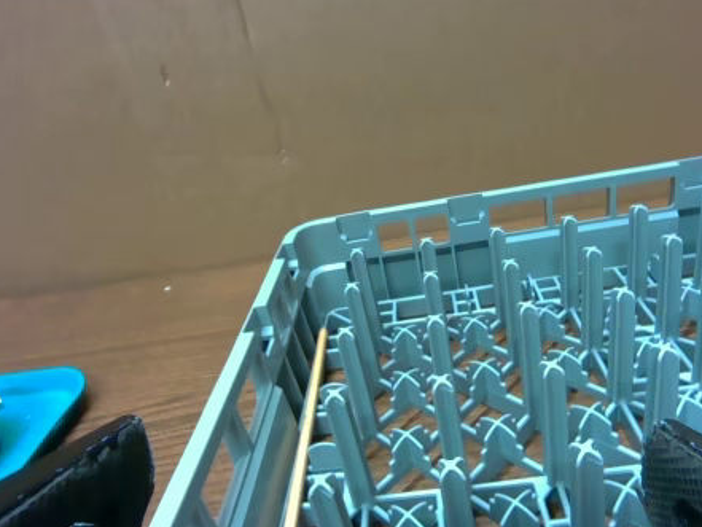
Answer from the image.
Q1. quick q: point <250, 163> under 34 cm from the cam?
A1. No

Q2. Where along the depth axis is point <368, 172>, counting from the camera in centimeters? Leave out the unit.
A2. 60.6

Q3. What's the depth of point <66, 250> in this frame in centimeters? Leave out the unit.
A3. 69.1

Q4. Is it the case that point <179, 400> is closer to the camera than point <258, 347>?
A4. No

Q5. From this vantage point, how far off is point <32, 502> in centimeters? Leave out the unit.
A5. 7.0

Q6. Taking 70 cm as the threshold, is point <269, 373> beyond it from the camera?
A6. No

